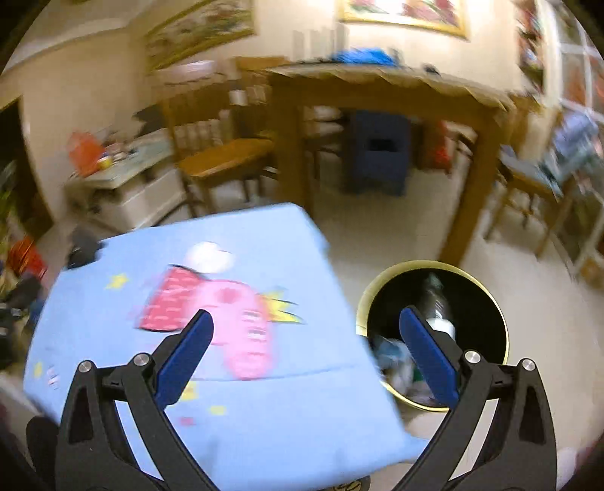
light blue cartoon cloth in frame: Yep
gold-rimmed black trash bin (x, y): 415,263
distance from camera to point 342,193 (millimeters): 1452
